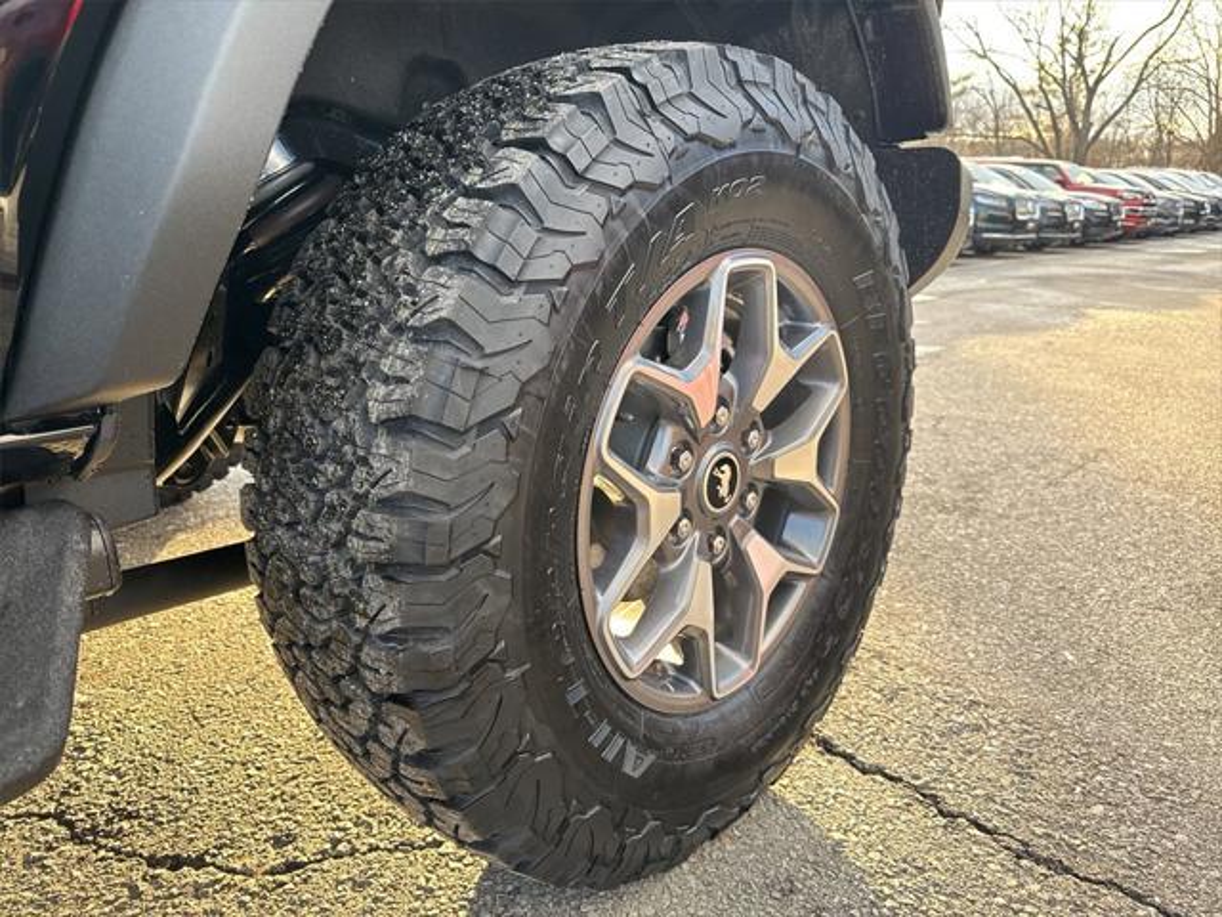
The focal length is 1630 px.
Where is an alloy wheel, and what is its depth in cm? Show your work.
Pixel: (715, 480)
Opposite edges: (661, 709), (764, 251)
Apparent span = sqrt((764 - 661)^2 + (709 - 251)^2) = 469 px
Real span ≈ 48.9 cm
Depth = focal length * real span / apparent span = 1630 * 48.9 / 469 = 170.0 cm
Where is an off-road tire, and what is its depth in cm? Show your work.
Pixel: (501, 434)
Opposite edges: (461, 841), (644, 44)
Apparent span = sqrt((644 - 461)^2 + (841 - 44)^2) = 818 px
Real span ≈ 73.5 cm
Depth = focal length * real span / apparent span = 1630 * 73.5 / 818 = 146.5 cm
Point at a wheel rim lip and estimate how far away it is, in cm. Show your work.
Pixel: (606, 423)
Opposite edges: (636, 698), (751, 251)
Apparent span = sqrt((751 - 636)^2 + (698 - 251)^2) = 462 px
Real span ≈ 46.0 cm
Depth = focal length * real span / apparent span = 1630 * 46.0 / 462 = 162.3 cm
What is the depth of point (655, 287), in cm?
154.6
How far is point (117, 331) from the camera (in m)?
1.30
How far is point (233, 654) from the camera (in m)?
2.18
